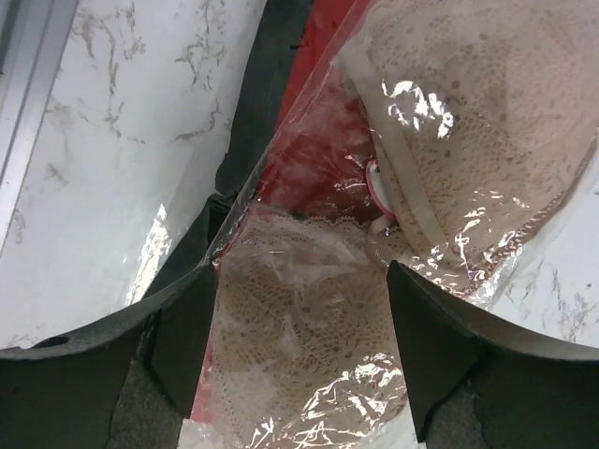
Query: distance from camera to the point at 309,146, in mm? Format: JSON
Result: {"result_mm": 143}
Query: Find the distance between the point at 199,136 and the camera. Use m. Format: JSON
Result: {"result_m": 0.167}
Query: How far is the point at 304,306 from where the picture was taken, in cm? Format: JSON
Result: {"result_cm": 14.5}
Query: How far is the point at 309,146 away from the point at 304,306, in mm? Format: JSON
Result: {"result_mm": 63}
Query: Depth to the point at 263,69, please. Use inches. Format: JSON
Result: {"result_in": 6.2}
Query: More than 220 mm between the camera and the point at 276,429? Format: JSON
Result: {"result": false}
